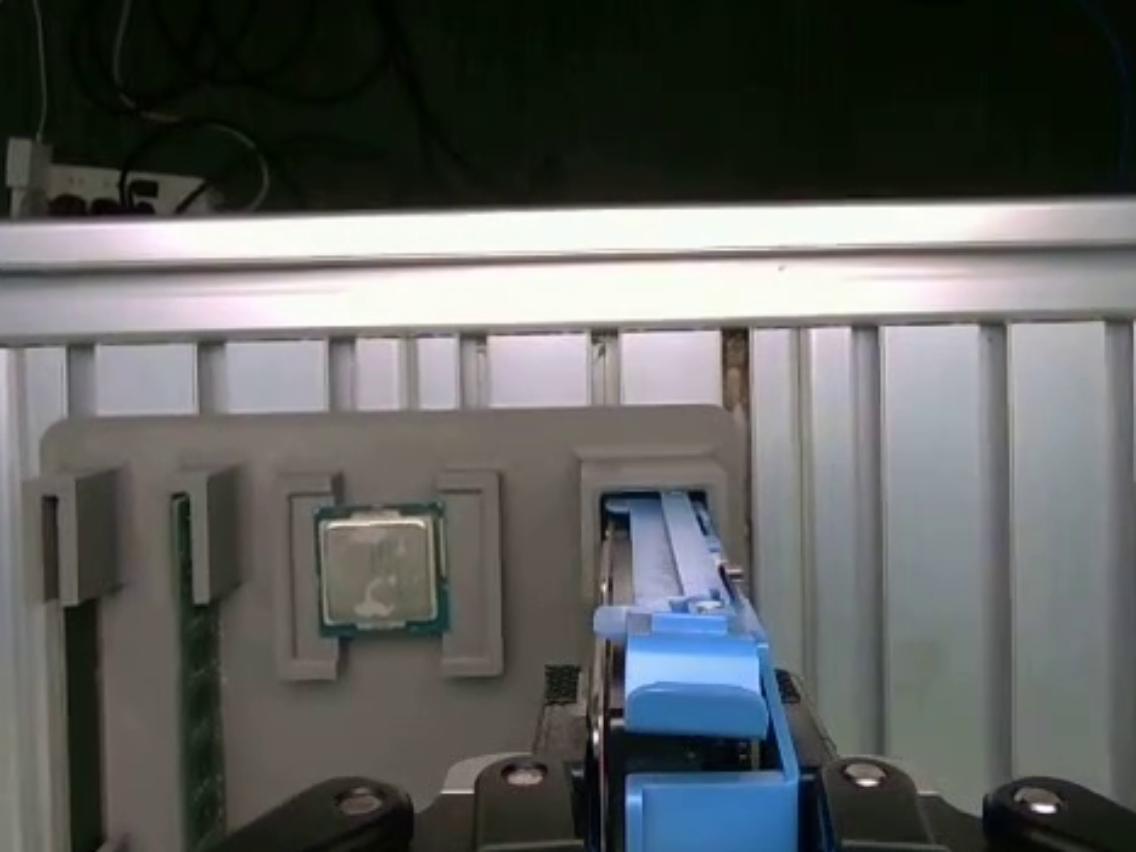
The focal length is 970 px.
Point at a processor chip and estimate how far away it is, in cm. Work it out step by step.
Location: (383, 558)
Opposite edges: (378, 507), (384, 629)
Span in pixels = sqrt((384 - 378)^2 + (629 - 507)^2) = 122 px
Physical span ≈ 3.5 cm
Depth = focal length * physical span / span in pixels = 970 * 3.5 / 122 = 27.8 cm
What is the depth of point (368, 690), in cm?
28.4
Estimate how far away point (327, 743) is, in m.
0.28
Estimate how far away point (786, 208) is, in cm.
29.6
